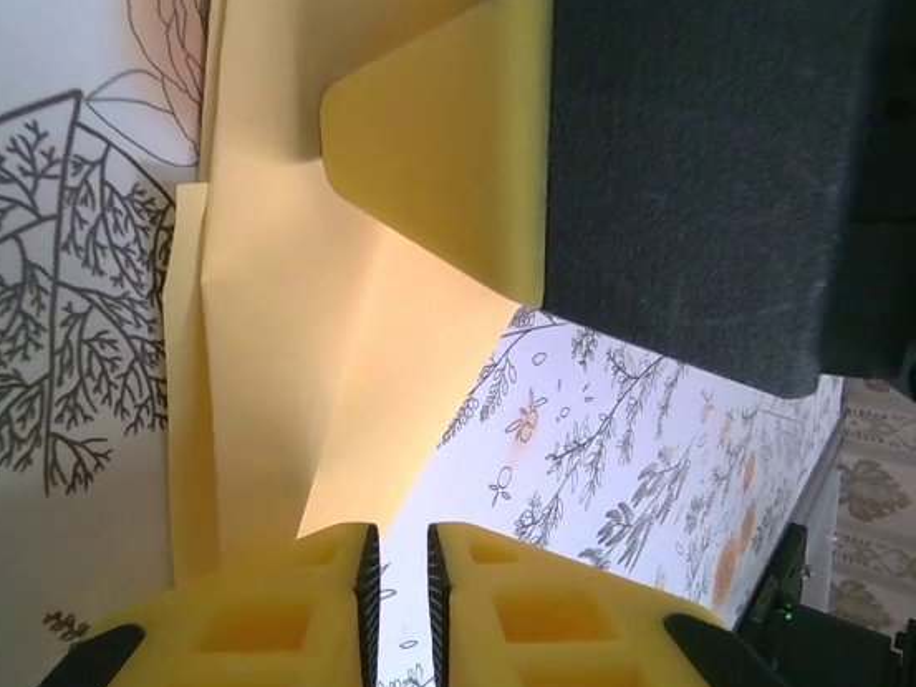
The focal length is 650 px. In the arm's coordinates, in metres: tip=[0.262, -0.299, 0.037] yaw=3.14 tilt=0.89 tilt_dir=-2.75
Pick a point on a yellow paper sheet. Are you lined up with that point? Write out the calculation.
Yellow paper sheet: pixel (350, 341)
Spot straight below the gripper: (302, 506)
Offset right in the picture ≈ 0.011 m
Offset up in the picture ≈ 0.027 m
Picture right, in the arm's axes = (cos(yaw), sin(yaw)) = (cos(3.14), sin(3.14)) = (-1.000, 0.002)
Picture up, in the arm's axes = (-sin(yaw), cos(yaw)) = (-0.002, -1.000)
Move = offset right × picture right + offset up × picture up = 0.011 × (-1.000, 0.002) + 0.027 × (-0.002, -1.000) = (-0.011, -0.027) m
Goal = tip + move = (0.262, -0.299) + (-0.011, -0.027) = (0.251, -0.326) m
Distance to move = √((-0.011)² + (-0.027)²) = 0.029 m
Lined up (within 0.02 m)? 0.029 ≥ 0.02, so no
